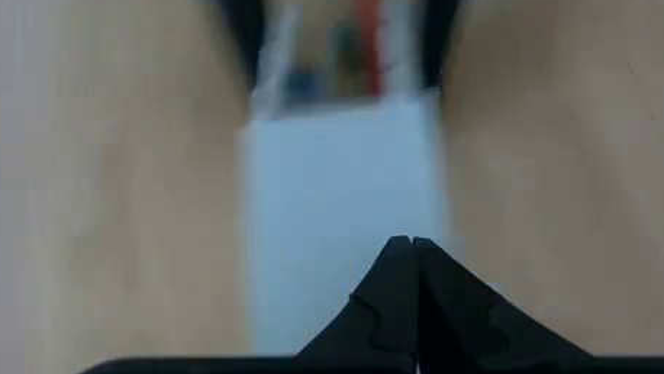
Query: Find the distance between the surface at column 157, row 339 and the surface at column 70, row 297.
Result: 3.7cm
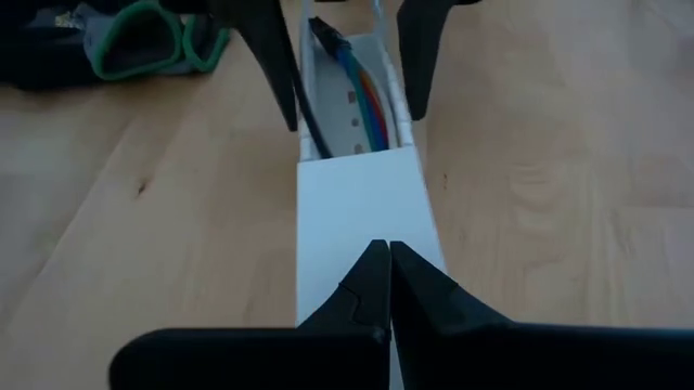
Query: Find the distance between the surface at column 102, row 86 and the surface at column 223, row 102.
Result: 12.2cm
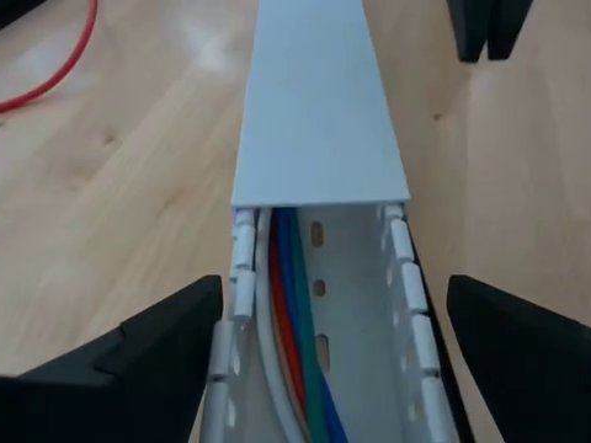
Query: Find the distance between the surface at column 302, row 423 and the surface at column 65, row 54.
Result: 28.7cm
